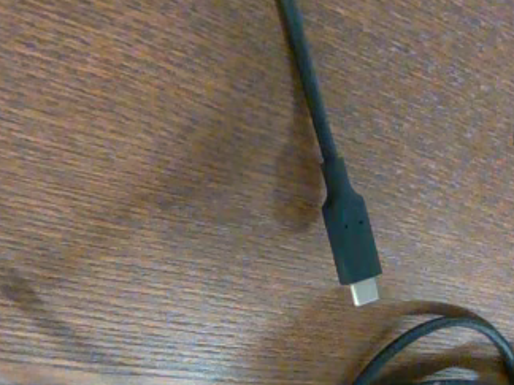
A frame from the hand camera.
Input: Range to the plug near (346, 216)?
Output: approximately 15.1cm
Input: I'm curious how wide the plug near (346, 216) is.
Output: approximately 1.3cm
